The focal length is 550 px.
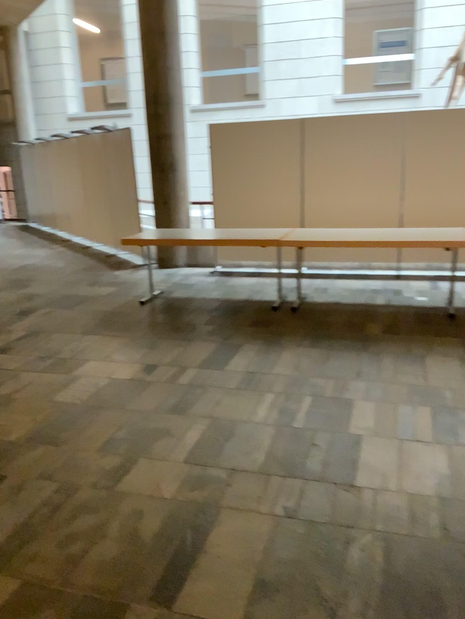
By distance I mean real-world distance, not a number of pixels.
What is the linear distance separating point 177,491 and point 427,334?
2875mm

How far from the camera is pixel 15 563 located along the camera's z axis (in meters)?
2.16

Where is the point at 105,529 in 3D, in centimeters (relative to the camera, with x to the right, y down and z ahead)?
(-54, 94, 233)

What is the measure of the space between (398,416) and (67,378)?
2316mm

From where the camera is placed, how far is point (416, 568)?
2046 mm

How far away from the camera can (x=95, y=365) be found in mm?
4229

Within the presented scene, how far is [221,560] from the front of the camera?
6.96 feet

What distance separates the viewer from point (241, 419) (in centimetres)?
330

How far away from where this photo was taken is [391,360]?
4.10 metres

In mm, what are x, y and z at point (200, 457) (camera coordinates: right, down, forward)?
(-165, 778, 2873)

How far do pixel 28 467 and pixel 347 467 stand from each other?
1624mm

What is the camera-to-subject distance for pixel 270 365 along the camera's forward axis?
4.13m

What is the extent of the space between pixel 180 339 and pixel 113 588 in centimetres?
286

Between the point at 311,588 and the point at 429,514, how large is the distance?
2.28 ft

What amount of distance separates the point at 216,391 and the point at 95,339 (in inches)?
61.1

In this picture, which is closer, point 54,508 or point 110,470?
point 54,508

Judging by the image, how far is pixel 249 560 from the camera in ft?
6.93

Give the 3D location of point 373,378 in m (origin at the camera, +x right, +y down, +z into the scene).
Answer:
(0.97, 0.48, 3.79)

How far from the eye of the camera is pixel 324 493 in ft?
8.25
